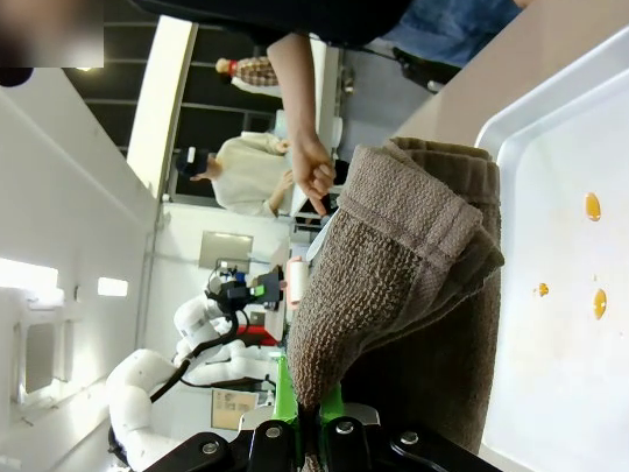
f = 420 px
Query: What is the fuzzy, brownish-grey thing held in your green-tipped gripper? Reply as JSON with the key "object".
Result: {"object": "towel"}
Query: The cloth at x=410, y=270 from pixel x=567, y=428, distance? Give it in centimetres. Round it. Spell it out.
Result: Twenty-nine centimetres
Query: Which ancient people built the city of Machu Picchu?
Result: The Inca
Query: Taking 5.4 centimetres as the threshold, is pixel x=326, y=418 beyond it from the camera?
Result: Yes
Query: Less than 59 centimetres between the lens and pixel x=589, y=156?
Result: Yes
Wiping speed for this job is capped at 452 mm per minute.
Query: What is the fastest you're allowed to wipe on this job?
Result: The wiping speed is capped at 452 mm per minute.
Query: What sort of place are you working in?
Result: I'm in a bright indoor room with white walls, work tables, white robot arms and people nearby.
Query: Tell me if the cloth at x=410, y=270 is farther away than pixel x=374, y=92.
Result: No
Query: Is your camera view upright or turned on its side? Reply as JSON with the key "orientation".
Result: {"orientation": "turned on its side"}
